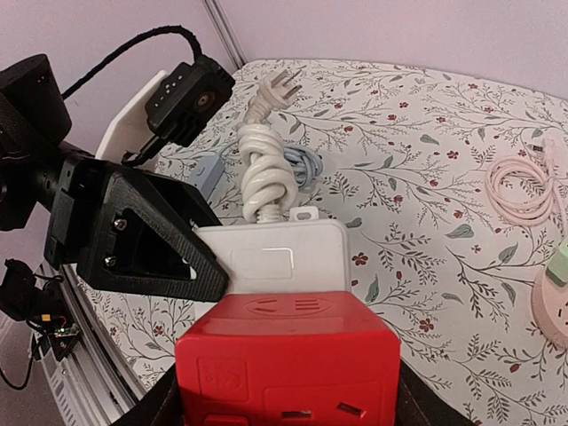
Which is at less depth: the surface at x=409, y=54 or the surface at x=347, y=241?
In the comparison between the surface at x=409, y=54 and the surface at x=347, y=241, the closer to the camera is the surface at x=347, y=241.
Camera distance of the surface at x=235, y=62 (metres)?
In this image, the depth of the surface at x=235, y=62 is roughly 0.815 meters.
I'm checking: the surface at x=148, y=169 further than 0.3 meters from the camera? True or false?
false
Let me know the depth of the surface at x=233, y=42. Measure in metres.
In camera coordinates, the surface at x=233, y=42 has a depth of 0.767 meters.
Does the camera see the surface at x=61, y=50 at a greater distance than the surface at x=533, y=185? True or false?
true
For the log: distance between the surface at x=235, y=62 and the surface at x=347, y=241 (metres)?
Between the surface at x=235, y=62 and the surface at x=347, y=241, the distance is 0.836 meters.
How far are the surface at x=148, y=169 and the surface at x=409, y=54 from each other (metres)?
The segment joining the surface at x=148, y=169 and the surface at x=409, y=54 has a length of 0.551 meters.
